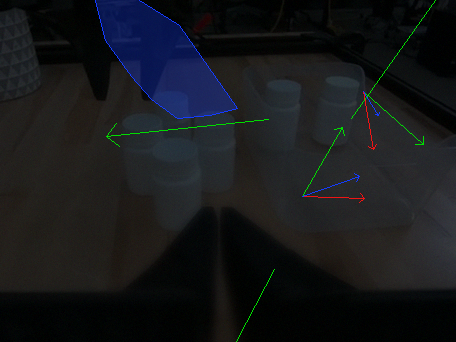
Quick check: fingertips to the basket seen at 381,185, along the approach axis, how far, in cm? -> 13.2 cm
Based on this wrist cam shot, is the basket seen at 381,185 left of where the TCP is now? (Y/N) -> N
